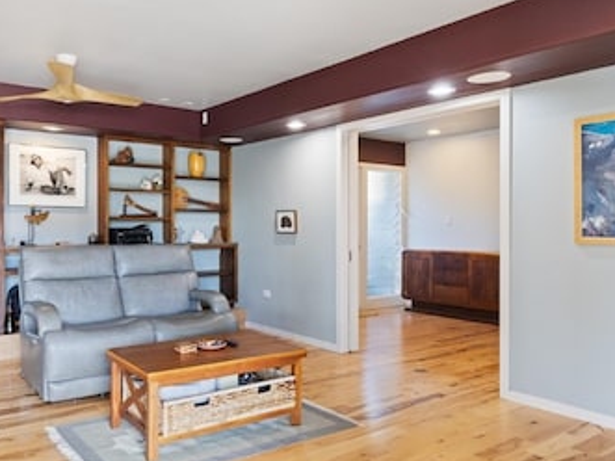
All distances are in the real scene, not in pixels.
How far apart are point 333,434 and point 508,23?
2.45 m

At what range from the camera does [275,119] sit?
15.9 ft

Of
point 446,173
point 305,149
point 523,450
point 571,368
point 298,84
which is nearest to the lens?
point 523,450

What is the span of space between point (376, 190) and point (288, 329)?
9.19 feet

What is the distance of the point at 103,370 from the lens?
353cm

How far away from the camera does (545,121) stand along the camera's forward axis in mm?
3817

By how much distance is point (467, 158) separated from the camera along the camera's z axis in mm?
7386

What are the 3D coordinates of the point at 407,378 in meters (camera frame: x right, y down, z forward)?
(0.74, 1.13, 4.42)

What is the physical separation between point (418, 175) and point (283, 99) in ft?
11.8

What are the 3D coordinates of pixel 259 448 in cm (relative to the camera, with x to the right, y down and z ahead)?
(-27, 115, 293)

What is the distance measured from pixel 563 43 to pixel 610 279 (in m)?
1.43

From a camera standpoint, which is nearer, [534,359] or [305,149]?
[534,359]

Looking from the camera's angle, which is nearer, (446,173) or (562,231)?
(562,231)

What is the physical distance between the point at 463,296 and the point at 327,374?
3090 millimetres

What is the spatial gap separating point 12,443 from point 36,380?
30.2 inches

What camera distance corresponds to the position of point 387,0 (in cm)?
305

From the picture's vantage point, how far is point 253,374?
337cm

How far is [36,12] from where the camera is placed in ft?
9.65

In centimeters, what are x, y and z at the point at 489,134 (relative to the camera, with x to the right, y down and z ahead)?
(217, -117, 718)

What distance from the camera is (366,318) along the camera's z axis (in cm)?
702

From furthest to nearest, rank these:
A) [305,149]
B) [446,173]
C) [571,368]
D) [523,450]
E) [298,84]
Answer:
[446,173], [305,149], [298,84], [571,368], [523,450]

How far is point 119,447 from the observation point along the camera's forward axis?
2.83 m

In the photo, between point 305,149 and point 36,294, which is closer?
point 36,294
